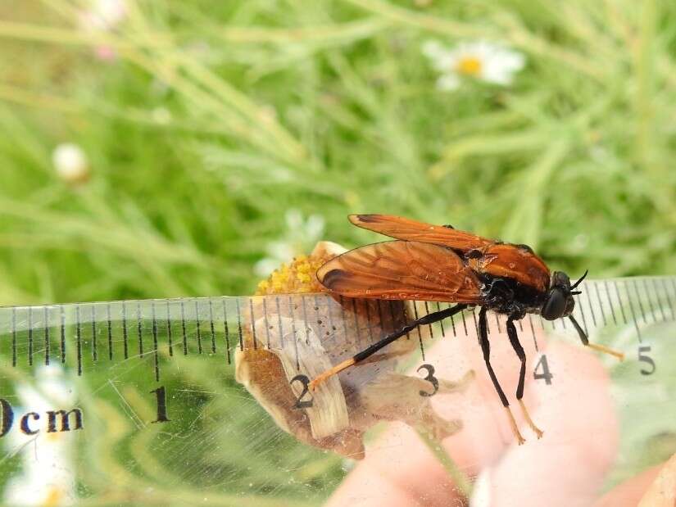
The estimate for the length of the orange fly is 2.5 cm.
